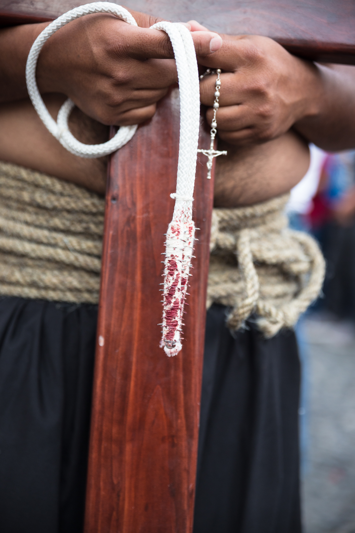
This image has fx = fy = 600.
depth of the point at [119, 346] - 54.9 centimeters
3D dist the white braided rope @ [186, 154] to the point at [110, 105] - 8.7 centimeters
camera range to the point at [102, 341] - 54.9 centimeters
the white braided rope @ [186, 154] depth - 49.2 centimeters
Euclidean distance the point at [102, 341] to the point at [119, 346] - 1.7 centimeters
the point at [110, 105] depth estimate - 52.3 centimeters
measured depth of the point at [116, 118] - 53.3 centimeters
